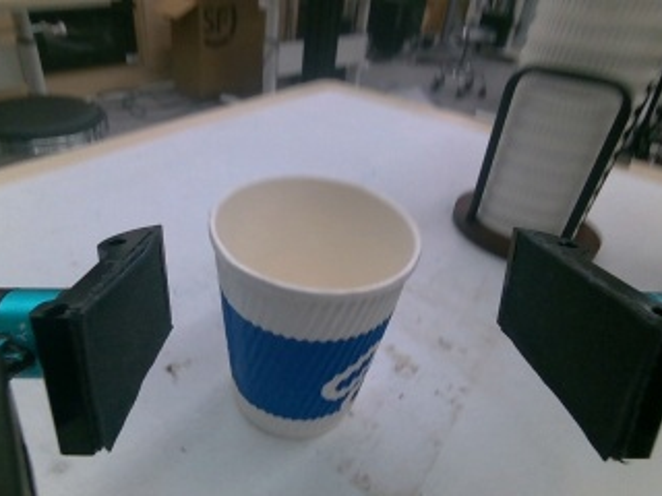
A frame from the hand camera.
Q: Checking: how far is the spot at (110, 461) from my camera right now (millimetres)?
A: 174 mm
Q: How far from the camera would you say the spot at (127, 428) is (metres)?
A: 0.186 m
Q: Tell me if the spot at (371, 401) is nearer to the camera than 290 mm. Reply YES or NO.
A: YES
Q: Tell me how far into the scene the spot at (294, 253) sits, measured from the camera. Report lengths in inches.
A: 7.8 in
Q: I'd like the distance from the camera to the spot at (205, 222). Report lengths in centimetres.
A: 32.7 cm
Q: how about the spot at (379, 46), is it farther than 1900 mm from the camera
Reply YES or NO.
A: YES
